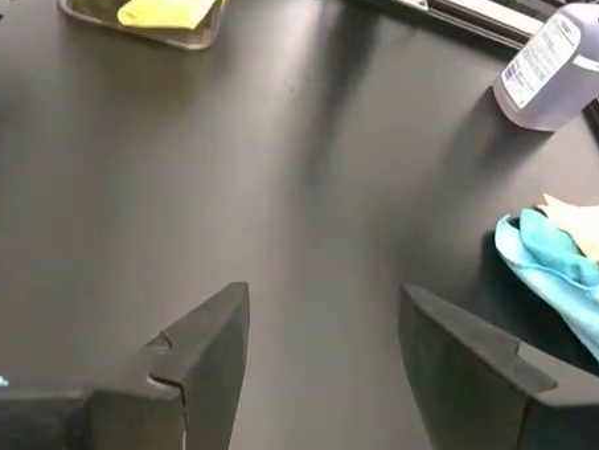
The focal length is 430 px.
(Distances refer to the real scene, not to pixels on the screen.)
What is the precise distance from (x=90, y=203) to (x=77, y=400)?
29.3cm

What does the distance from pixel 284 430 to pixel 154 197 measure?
0.605ft

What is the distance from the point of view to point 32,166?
294 millimetres

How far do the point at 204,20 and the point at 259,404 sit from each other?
365 millimetres

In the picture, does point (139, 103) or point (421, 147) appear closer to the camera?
point (139, 103)

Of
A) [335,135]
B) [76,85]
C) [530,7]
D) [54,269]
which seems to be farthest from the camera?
[530,7]

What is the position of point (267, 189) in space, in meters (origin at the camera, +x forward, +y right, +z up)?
(0.355, -0.027, 0.029)

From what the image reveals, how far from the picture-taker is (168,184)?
325mm

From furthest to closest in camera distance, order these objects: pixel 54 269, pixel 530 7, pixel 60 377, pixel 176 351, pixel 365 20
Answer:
pixel 530 7
pixel 365 20
pixel 54 269
pixel 60 377
pixel 176 351

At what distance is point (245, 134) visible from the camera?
382 mm

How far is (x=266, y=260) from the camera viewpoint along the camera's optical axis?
317 millimetres

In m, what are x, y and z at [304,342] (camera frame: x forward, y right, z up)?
(0.292, 0.003, -0.080)

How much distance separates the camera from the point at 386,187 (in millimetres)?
406

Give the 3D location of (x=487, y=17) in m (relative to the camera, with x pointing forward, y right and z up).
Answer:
(0.677, 0.295, 0.326)

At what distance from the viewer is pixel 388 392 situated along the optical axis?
29.2 cm

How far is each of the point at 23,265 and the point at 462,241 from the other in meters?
0.35

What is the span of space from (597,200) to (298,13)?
0.43 metres

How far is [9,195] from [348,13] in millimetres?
470

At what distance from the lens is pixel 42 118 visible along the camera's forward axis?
31.9 centimetres

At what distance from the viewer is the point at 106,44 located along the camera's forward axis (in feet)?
1.27

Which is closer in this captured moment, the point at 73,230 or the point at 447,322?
the point at 447,322

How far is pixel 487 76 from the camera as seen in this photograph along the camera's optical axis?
60.3 centimetres

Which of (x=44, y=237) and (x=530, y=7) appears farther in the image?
(x=530, y=7)
